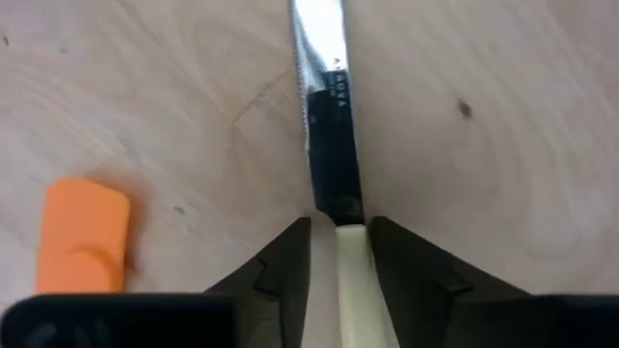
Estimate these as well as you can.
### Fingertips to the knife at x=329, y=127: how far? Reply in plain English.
The separation between the fingertips and the knife at x=329, y=127 measures 0.036 m.

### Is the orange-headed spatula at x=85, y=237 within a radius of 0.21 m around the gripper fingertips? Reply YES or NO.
YES

